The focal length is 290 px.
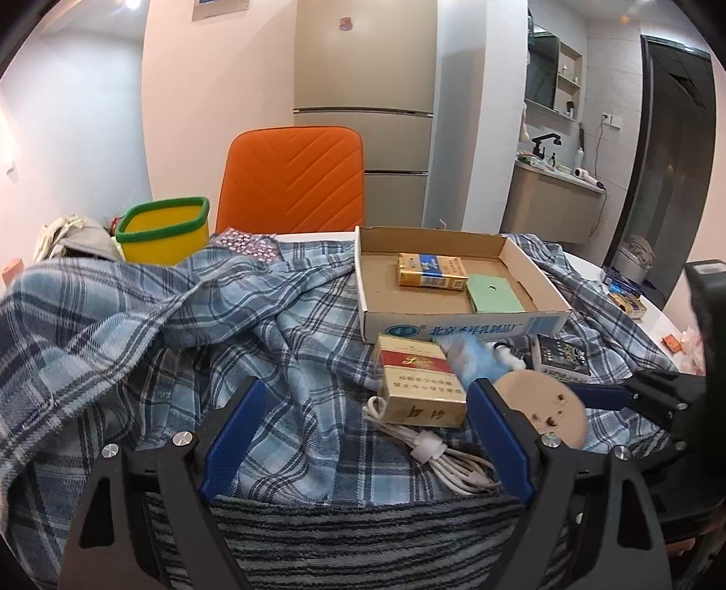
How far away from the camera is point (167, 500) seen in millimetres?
40

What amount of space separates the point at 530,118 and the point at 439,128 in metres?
0.689

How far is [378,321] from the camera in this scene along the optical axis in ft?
0.814

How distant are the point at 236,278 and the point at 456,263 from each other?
26.6 centimetres

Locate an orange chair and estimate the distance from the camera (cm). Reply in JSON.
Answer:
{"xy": [291, 178], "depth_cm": 61.0}

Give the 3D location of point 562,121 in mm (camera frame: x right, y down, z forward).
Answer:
(1382, -1222, 1346)

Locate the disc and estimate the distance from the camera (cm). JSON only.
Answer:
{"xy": [542, 406], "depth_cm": 14.6}

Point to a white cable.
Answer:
(440, 457)

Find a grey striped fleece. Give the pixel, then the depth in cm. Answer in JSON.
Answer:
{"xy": [366, 541], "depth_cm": 10.2}

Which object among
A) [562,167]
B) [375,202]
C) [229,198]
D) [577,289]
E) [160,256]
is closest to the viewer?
[160,256]

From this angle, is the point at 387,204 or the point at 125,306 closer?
the point at 125,306

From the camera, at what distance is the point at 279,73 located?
3.520 ft

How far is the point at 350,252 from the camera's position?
409 mm

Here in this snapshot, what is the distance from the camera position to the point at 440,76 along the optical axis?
1.198m

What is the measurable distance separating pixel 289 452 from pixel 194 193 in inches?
64.52

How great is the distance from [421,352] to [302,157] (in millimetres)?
551

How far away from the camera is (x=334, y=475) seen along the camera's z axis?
15.3cm

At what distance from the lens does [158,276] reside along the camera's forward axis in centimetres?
19.7

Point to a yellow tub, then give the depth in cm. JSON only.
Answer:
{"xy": [161, 229], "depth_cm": 27.7}

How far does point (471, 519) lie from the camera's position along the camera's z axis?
0.348 feet

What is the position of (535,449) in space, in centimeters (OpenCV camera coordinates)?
(4.9, 4.3, 6.1)

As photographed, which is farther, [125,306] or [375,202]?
[375,202]

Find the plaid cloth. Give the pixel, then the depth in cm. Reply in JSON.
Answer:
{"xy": [156, 327], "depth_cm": 11.7}
